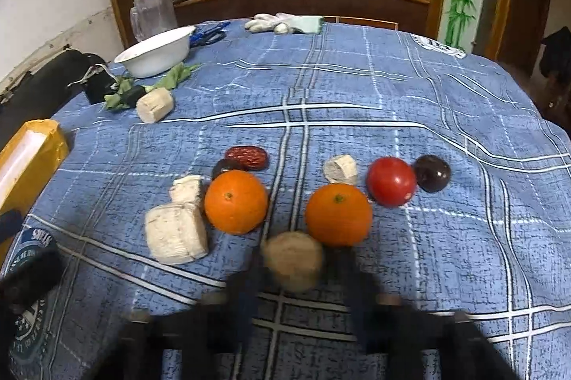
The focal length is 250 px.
In a mirrored, selfie-style preview of this shot, which way from the tan round fruit @ (292,255) is the small dark fruit @ (431,169): left or right? -> Left
Suppose a coordinate system puts the small dark fruit @ (431,169) at a higher x than the tan round fruit @ (292,255). Toward which image side, right or left, does x increase? -> Right
